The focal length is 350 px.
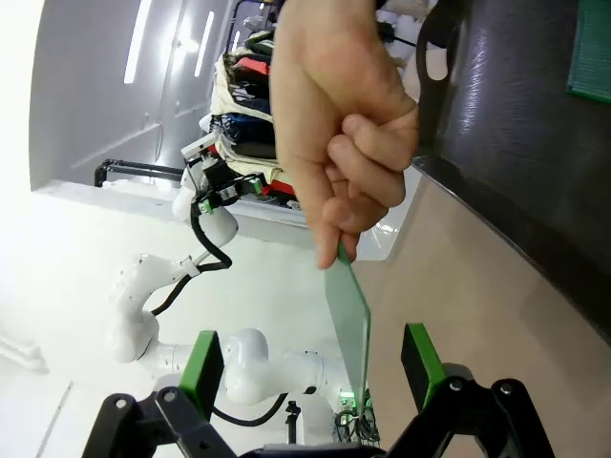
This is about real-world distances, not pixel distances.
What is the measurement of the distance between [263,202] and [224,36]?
5.041 meters

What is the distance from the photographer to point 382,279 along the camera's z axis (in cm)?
63.4

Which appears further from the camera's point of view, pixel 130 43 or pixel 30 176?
pixel 130 43

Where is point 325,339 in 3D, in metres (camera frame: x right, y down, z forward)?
(0.121, 0.656, 2.136)

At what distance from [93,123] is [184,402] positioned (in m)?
2.916

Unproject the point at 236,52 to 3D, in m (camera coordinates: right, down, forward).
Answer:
(-0.370, -0.974, 1.619)

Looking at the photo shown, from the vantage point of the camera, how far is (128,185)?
2.023 metres

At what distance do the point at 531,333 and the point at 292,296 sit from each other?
5.912ft

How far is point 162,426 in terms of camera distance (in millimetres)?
84

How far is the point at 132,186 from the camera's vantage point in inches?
79.65

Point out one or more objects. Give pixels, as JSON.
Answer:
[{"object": "PCB", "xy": [346, 297]}]

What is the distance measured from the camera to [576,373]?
185 mm

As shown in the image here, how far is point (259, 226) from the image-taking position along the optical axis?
200.7cm

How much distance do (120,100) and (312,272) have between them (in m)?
2.372

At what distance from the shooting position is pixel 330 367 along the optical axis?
33.99 inches

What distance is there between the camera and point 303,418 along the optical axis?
3.923 ft

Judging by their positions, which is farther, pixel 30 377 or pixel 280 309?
pixel 30 377
